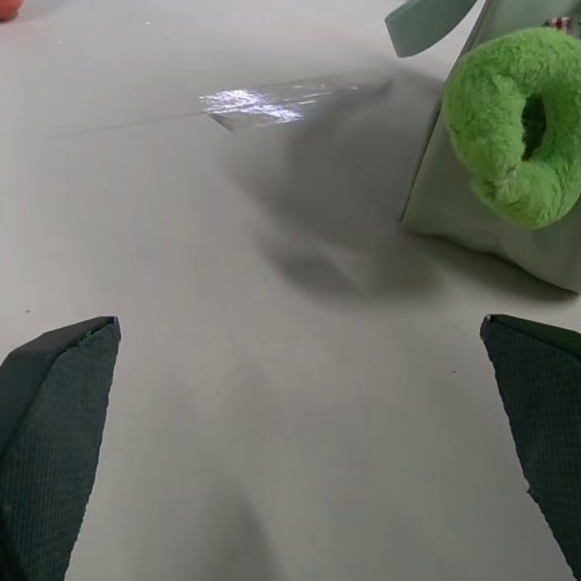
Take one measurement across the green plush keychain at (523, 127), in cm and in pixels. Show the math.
Actual size ≈ 6.5 cm
Endpoints: (523, 30), (523, 226)
Size in the image = 226 - 30 = 196 px
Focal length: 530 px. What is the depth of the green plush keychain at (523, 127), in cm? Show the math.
Depth = focal length · actual size / size in the image = 530 · 6.5 / 196 = 17.6 cm
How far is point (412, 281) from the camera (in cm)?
23.2
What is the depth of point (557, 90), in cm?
17.2
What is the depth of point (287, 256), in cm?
23.8
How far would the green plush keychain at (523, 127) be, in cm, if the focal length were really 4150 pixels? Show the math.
Depth = focal length · actual size / size in the image = 4150 · 6.5 / 196 = 137.6 cm
